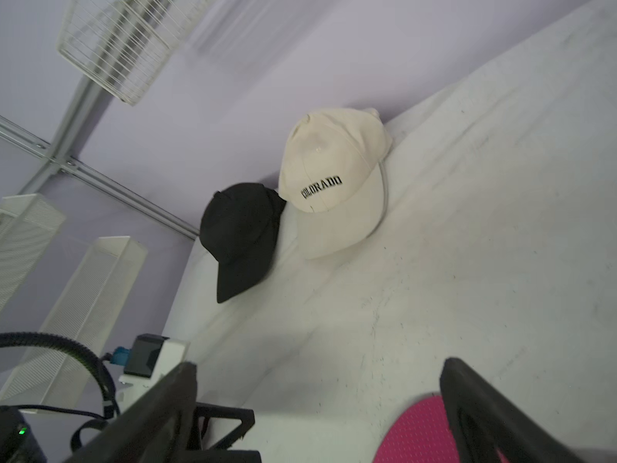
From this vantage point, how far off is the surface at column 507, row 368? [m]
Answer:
0.227
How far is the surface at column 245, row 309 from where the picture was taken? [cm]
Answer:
51.8
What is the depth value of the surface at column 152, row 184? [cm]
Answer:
73.8
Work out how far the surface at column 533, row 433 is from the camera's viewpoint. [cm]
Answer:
6.0
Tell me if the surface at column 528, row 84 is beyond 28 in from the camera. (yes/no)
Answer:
No.
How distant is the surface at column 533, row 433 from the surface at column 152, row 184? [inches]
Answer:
33.5
